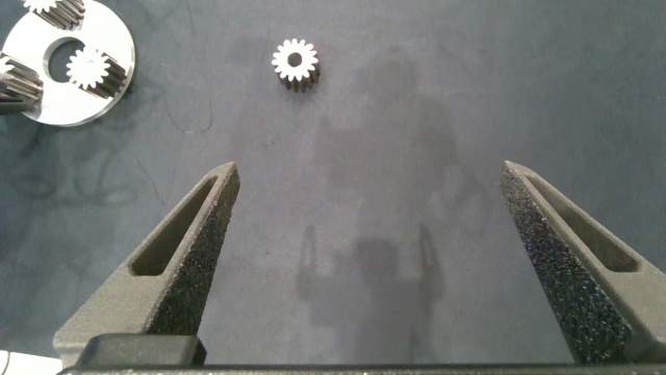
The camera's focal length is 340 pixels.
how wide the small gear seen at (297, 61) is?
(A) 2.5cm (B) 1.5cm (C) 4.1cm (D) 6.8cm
(C) 4.1cm
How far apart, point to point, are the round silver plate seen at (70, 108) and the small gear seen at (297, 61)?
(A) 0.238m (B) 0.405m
(A) 0.238m
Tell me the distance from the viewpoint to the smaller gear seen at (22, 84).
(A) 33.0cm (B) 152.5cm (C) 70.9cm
(A) 33.0cm
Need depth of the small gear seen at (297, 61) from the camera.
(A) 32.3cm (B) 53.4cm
(A) 32.3cm
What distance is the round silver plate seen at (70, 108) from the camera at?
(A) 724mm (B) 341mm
(B) 341mm
